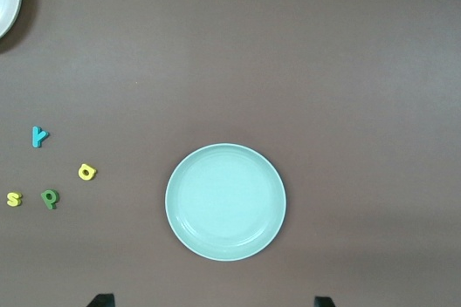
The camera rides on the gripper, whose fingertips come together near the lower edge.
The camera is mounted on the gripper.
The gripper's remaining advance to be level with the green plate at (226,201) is 410 millimeters.
